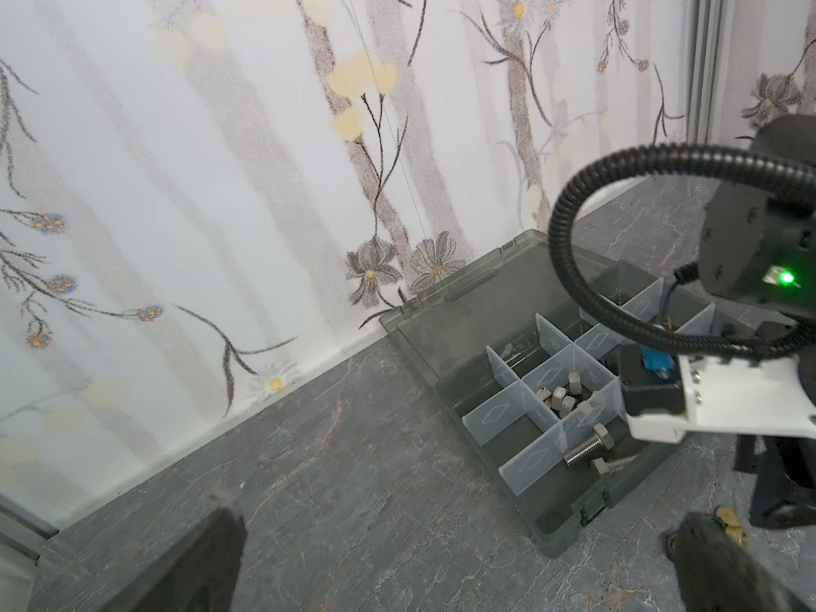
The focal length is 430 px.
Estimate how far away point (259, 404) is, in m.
0.60
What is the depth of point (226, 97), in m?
0.46
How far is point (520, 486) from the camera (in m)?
0.41
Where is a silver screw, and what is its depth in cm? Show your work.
Pixel: (600, 439)
Endpoints: (574, 465), (608, 431)
Span in pixels = sqrt((608 - 574)^2 + (465 - 431)^2) = 48 px
Physical span: about 4.5 cm
Depth = focal length * physical span / span in pixels = 430 * 4.5 / 48 = 40.3 cm
